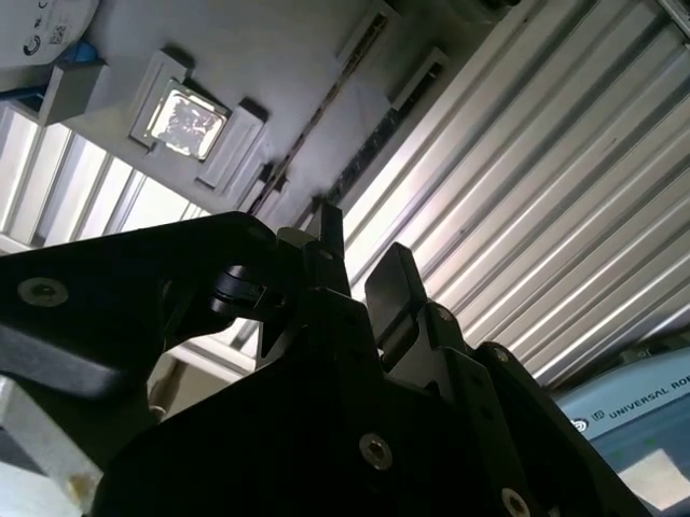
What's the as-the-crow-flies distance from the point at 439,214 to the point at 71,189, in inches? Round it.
9
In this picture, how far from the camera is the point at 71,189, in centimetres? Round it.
28
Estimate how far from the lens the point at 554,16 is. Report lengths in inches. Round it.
9
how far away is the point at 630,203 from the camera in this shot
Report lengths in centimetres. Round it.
28
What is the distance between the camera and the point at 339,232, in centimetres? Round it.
13
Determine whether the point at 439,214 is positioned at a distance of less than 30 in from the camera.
Yep.
